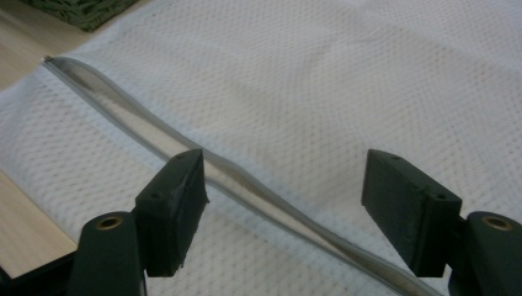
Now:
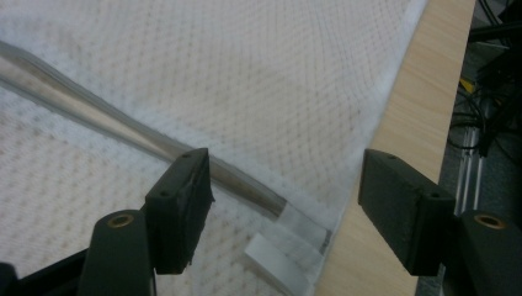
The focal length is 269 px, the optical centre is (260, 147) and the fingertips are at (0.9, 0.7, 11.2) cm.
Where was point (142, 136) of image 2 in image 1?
[323, 239]
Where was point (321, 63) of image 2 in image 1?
[472, 170]
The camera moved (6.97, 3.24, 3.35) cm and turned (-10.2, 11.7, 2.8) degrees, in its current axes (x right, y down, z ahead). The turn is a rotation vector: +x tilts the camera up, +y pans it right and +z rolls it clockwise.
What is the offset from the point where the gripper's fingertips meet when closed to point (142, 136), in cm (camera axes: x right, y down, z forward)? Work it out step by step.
Same point in image 1: (323, 239)
Lens distortion: small
With the camera's turn undone = (323, 239) rotated by (10.2, -11.7, -2.8) degrees = (268, 185)
Parallax in x = 268 − 142 = 126 px
Pixels from centre = 268 − 260 = 8 px
Depth = (focal length × move right − pixels from centre × move ahead) ÷ parallax = (269 × 6.97 − 8 × 3.35) ÷ 126 = (1874.93 − 26.8) ÷ 126 = 1848.13 ÷ 126 = 14.7 cm
Right of the camera = (x − centre x) × depth ÷ focal length = (142 − 260) × 14.7 ÷ 269 = -6.4 cm
Down from the camera = (y − centre y) × depth ÷ focal length = (136 − 147) × 14.7 ÷ 269 = -0.6 cm
Offset = (right, down, depth) − fingertips = (-6.4, -0.6, 14.7) − (0.9, 0.7, 11.2) = (-7.3, -1.3, 3.5) cm
Between the fingers? no
